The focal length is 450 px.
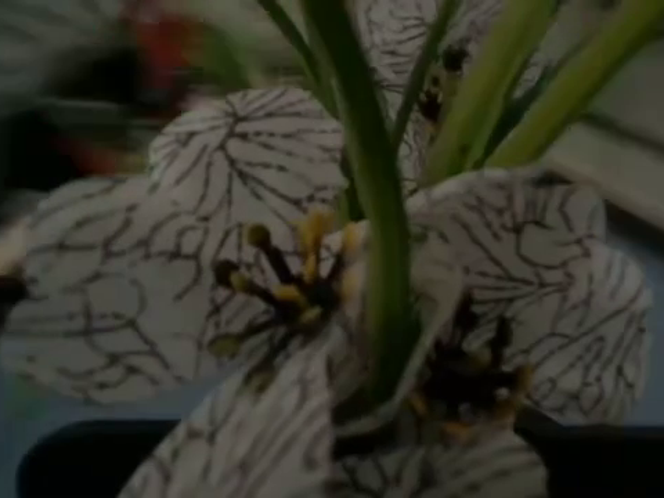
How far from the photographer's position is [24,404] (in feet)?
1.503

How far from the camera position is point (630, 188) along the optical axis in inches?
16.04

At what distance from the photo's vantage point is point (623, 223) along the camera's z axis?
0.401 m

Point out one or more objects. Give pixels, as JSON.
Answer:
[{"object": "white veined flower spray", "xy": [307, 277]}]

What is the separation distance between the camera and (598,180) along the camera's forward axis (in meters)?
0.421

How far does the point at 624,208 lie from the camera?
1.314 ft
